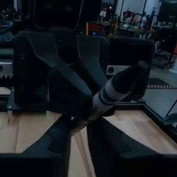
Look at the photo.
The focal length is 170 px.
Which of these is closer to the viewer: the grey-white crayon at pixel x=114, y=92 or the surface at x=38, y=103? the grey-white crayon at pixel x=114, y=92
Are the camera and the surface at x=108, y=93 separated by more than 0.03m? yes
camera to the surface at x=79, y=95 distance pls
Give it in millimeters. ~86mm
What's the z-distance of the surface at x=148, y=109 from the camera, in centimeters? ~56cm
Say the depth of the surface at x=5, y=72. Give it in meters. ~0.13m
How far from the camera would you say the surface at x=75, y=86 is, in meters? ~0.09m
